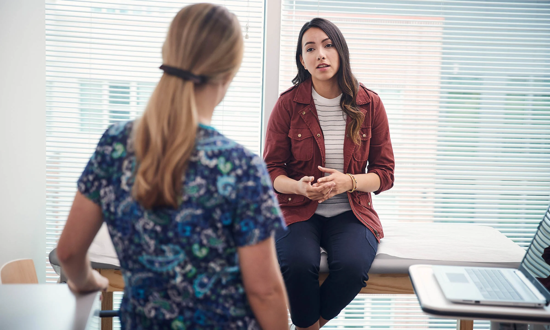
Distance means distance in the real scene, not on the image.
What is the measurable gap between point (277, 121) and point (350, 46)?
2.62 ft

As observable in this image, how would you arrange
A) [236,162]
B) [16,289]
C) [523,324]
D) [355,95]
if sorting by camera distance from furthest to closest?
[355,95]
[523,324]
[16,289]
[236,162]

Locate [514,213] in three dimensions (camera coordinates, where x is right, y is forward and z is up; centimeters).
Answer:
(158, 273, -32)

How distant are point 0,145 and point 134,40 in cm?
95

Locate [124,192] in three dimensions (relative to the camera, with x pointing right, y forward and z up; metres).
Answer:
(-0.32, 0.87, -0.06)

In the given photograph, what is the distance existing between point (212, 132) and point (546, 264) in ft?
3.47

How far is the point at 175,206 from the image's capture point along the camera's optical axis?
32.4 inches

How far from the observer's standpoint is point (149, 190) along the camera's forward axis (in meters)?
0.81

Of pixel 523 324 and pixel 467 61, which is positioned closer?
pixel 523 324

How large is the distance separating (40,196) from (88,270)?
174cm

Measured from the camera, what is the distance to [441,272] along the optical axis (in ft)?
4.15

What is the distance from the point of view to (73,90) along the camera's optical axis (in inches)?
98.6

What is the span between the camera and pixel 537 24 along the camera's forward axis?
104 inches

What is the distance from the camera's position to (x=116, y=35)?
8.09ft

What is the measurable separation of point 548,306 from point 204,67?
1048mm

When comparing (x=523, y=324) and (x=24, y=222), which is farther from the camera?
(x=24, y=222)

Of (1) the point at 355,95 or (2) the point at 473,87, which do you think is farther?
(2) the point at 473,87

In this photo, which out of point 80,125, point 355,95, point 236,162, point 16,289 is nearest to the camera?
point 236,162

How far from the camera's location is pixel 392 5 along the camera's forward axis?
2553mm

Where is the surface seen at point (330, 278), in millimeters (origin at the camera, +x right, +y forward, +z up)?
(239, 1778, -487)

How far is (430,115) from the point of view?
103 inches

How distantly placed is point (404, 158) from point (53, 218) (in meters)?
2.24

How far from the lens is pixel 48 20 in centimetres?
244
